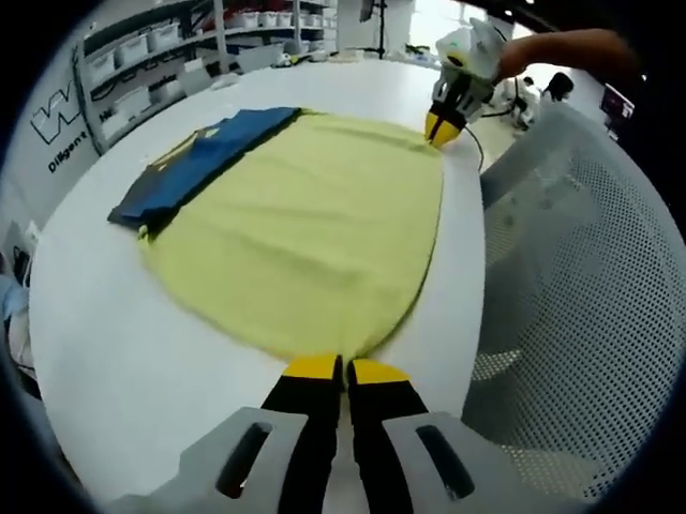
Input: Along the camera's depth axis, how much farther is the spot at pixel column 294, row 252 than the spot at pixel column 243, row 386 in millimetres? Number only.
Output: 55
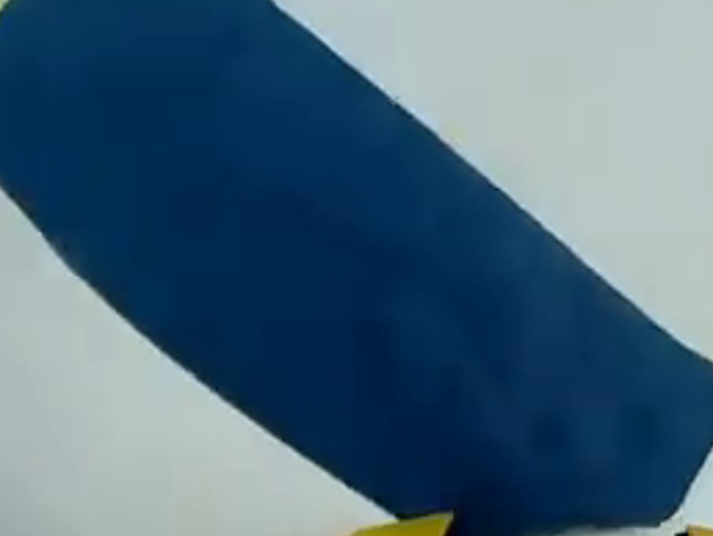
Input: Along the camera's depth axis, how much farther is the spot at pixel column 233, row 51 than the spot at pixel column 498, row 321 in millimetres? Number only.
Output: 58
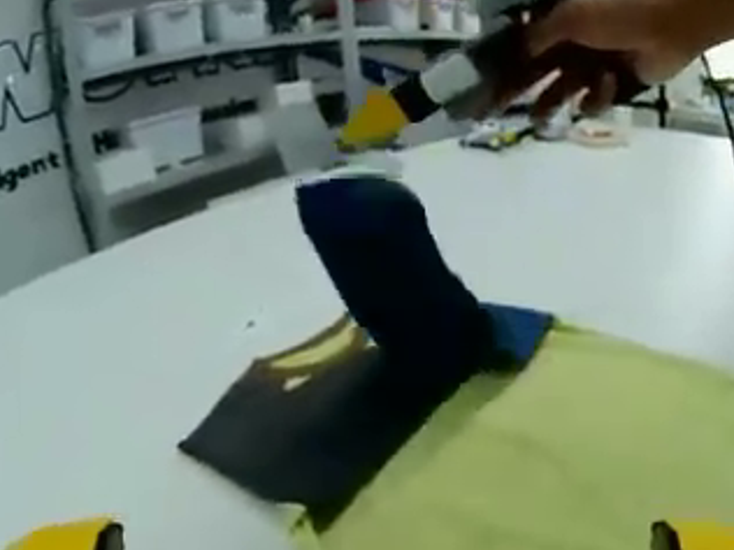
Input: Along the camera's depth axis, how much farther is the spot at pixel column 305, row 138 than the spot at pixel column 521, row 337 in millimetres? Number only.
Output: 1937
